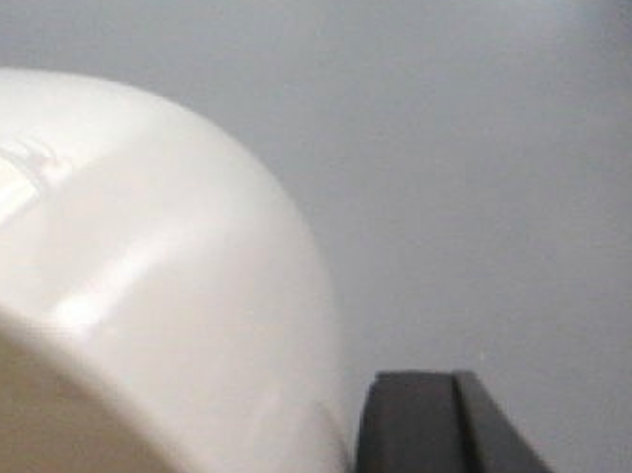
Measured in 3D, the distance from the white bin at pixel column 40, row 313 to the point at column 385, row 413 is 4.7 cm.
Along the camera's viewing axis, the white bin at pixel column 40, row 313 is 8.0 cm out.
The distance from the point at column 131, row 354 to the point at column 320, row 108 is 164.4 cm.
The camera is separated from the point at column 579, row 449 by 120.0 cm.
